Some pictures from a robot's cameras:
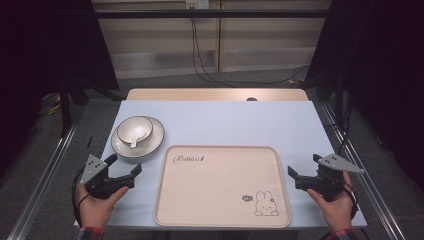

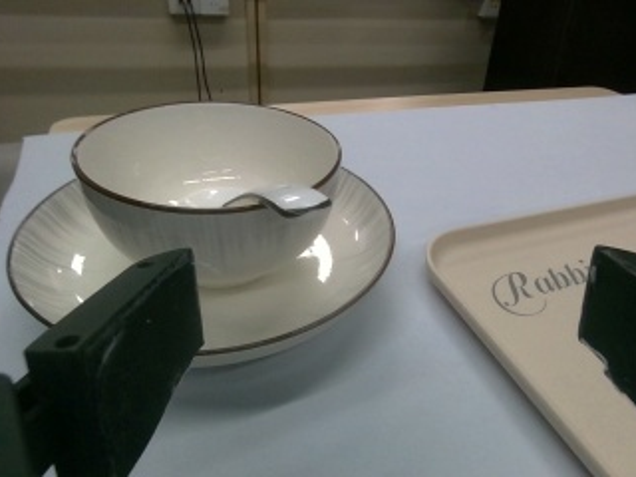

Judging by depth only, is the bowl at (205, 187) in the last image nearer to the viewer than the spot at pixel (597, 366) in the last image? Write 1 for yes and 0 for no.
0

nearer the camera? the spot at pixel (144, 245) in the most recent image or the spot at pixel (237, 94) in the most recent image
spot at pixel (144, 245) in the most recent image

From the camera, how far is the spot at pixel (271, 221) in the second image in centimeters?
16.6

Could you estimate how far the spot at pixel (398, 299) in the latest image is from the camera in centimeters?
23.2

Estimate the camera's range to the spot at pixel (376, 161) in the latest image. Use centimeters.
36.5

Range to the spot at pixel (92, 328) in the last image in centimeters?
6.4

